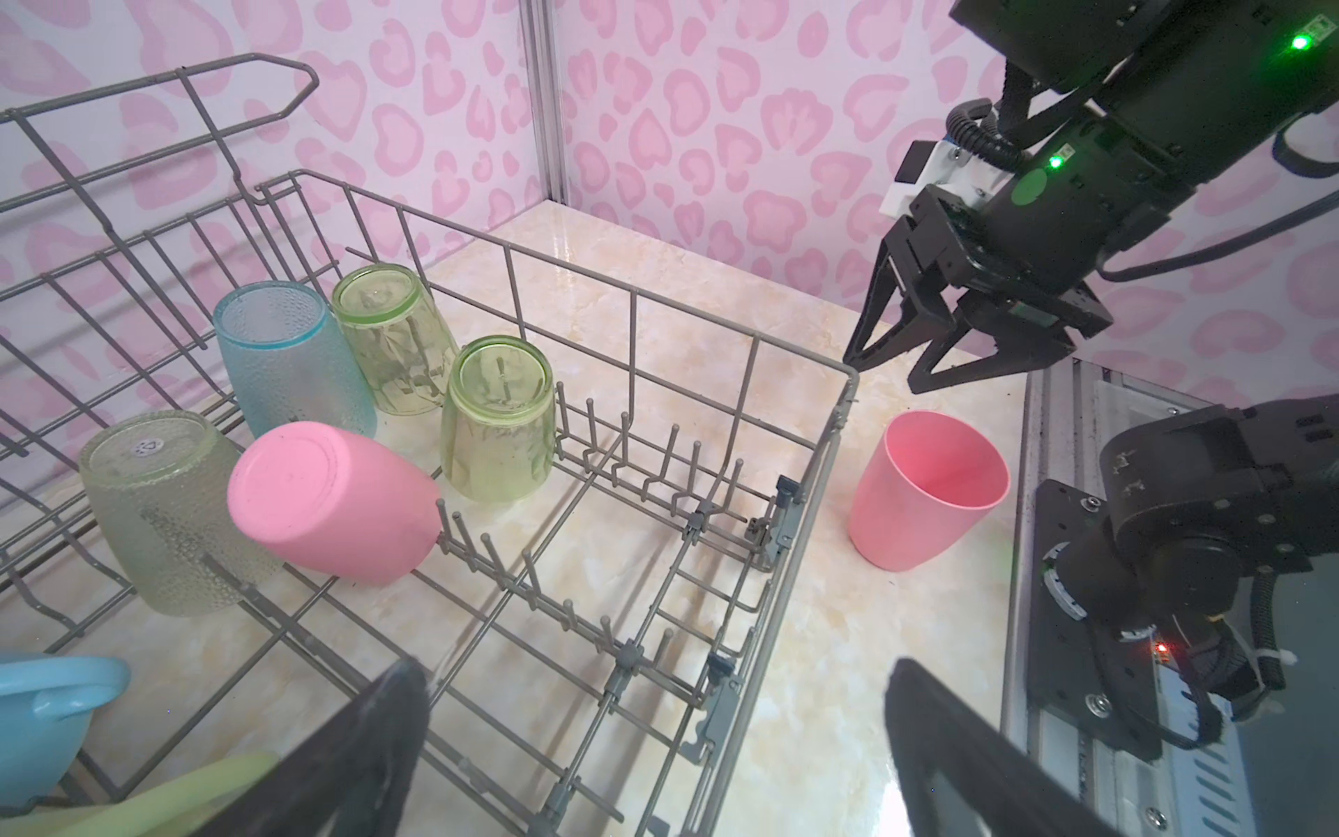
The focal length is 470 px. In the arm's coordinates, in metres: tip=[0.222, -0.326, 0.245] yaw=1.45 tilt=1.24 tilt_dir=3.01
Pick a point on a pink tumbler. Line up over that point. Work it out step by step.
Pink tumbler: pixel (328, 498)
Going straight down, the gripper lands at: (632, 830)
Error right in the picture ≈ -0.152 m
Error up in the picture ≈ 0.107 m
Picture right, in the arm's axes = (cos(yaw), sin(yaw)) = (cos(1.45), sin(1.45)) = (0.121, 0.993)
Picture up, in the arm's axes = (-sin(yaw), cos(yaw)) = (-0.993, 0.121)
Move = error right × picture right + error up × picture up = -0.152 × (0.121, 0.993) + 0.107 × (-0.993, 0.121) = (-0.125, -0.138) m
New position = tip + move = (0.222, -0.326) + (-0.125, -0.138) = (0.097, -0.464) m
Length of the move = √((-0.125)² + (-0.138)²) = 0.186 m
Lined up to begin with (within 0.02 m)? 0.186 ≥ 0.02, so no
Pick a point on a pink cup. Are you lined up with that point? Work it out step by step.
Pink cup: pixel (936, 472)
Going straight down, the gripper lands at: (632, 830)
Error right in the picture ≈ 0.231 m
Error up in the picture ≈ 0.191 m
Picture right, in the arm's axes = (cos(yaw), sin(yaw)) = (cos(1.45), sin(1.45)) = (0.121, 0.993)
Picture up, in the arm's axes = (-sin(yaw), cos(yaw)) = (-0.993, 0.121)
Move = error right × picture right + error up × picture up = 0.231 × (0.121, 0.993) + 0.191 × (-0.993, 0.121) = (-0.162, 0.252) m
New position = tip + move = (0.222, -0.326) + (-0.162, 0.252) = (0.060, -0.074) m
Length of the move = √((-0.162)² + 0.252²) = 0.300 m
Lined up (within 0.02 m)? 0.300 ≥ 0.02, so no
